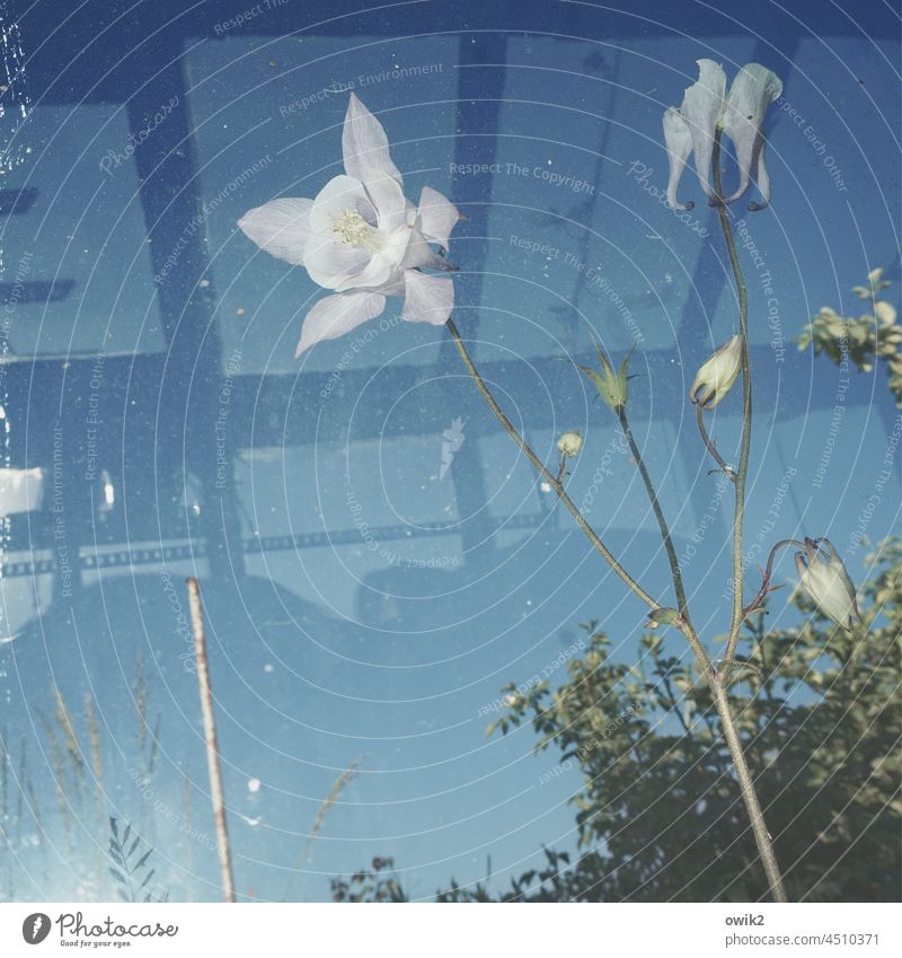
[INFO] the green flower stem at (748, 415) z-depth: 37.9 centimetres.
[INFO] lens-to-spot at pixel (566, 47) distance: 38.9 centimetres.
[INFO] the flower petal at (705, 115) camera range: 38.3 centimetres.
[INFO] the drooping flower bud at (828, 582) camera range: 37.6 centimetres.
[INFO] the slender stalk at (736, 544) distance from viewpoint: 37.5 centimetres.
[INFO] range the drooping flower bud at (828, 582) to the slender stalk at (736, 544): 2.8 centimetres.
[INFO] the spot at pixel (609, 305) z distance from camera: 38.8 centimetres.
